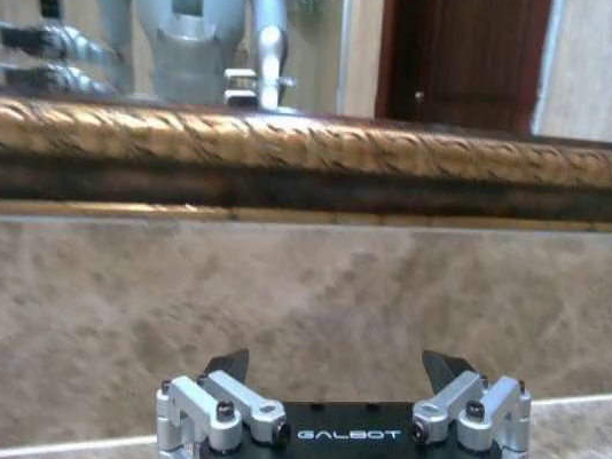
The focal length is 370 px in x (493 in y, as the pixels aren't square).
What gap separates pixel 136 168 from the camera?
220 mm

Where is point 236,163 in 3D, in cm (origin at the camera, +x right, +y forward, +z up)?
(-4.1, 22.4, 3.0)

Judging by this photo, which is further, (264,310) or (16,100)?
(264,310)

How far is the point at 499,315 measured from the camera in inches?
11.96

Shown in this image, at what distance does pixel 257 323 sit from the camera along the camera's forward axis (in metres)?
0.267

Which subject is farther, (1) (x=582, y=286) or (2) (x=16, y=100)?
(1) (x=582, y=286)

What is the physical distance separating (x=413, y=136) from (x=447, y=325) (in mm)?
124

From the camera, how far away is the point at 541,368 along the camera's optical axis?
32.4cm

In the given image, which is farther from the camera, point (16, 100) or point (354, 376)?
point (354, 376)

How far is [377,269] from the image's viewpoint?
10.80 inches

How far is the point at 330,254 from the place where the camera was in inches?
10.37

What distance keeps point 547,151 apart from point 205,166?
0.239 meters

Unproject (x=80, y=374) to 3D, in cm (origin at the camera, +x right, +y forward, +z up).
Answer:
(-15.2, 25.4, -7.4)

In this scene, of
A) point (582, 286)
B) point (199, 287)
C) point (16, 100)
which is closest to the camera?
point (16, 100)

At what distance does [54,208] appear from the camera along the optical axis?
0.225m

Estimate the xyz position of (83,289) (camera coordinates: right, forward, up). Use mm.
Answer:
(-142, 241, -29)

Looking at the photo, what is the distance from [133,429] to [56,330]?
0.244 feet

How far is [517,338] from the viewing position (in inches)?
12.29

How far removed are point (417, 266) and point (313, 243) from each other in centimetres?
8.4

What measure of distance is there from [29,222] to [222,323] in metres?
0.124

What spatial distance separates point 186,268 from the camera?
0.813 feet

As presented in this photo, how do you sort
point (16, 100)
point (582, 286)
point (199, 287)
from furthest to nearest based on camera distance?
point (582, 286)
point (199, 287)
point (16, 100)

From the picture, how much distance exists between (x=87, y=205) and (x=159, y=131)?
61 mm
